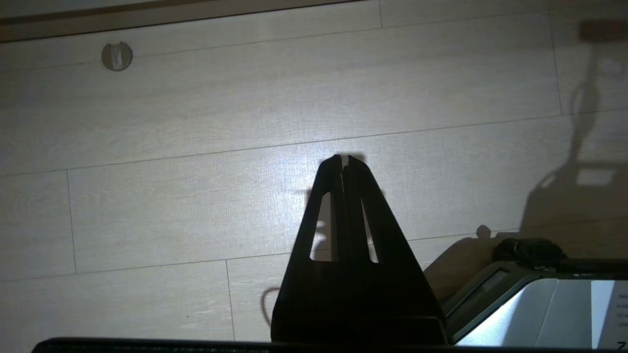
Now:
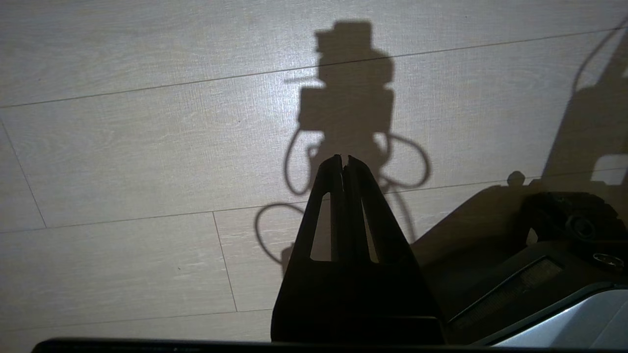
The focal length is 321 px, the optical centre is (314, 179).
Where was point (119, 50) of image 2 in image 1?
[171, 128]
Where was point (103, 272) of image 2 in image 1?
[116, 320]
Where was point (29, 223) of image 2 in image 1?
[61, 269]
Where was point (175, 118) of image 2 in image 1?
[205, 178]
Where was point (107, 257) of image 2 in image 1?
[123, 303]
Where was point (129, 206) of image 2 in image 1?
[154, 253]
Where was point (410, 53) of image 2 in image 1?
[387, 132]
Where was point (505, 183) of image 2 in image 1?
[475, 236]
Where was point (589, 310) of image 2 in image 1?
[527, 297]
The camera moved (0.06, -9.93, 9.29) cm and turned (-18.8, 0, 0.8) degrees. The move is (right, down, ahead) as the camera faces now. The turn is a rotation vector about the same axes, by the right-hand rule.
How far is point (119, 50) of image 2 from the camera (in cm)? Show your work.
Same point in image 1: (171, 128)
Lens distortion: small
With the camera's turn undone = (171, 128) rotated by (18.8, 0, -0.8) degrees = (153, 12)
Disparity in y = 12 - 50 = -38 px
Pixels from centre = 12 - 179 = -167 px
Depth = (focal length * move down - pixels from centre * move ahead) / disparity = (321 * (-9.93) - (-167) * 9.29) / (-38) = (-3187.53 - (-1551.43)) / (-38) = -1636.1 / (-38) = 43.1 cm
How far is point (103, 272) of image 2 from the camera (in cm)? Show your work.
Same point in image 1: (116, 320)
Lens distortion: small
With the camera's turn undone = (116, 320) rotated by (18.8, 0, -0.8) degrees = (133, 209)
Disparity in y = 209 - 272 = -63 px
Pixels from centre = 209 - 179 = 30 px
Depth = (focal length * move down - pixels from centre * move ahead) / disparity = (321 * (-9.93) - 30 * 9.29) / (-63) = (-3187.53 - 278.7) / (-63) = -3466.23 / (-63) = 55.0 cm
